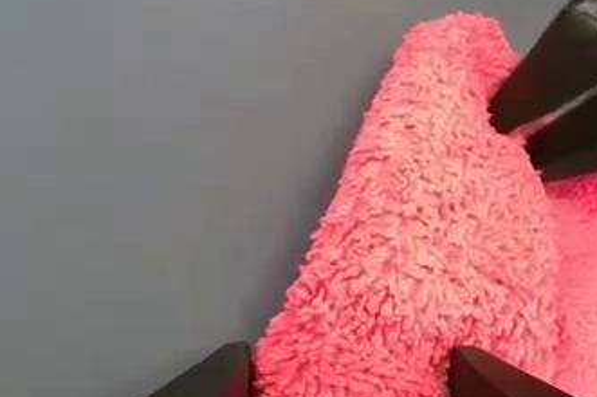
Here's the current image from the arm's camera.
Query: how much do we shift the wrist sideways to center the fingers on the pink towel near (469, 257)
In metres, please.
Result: Roughly 0.026m to the right for the pink towel near (469, 257).
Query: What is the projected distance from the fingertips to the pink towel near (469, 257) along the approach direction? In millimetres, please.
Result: About 18mm, forward only.
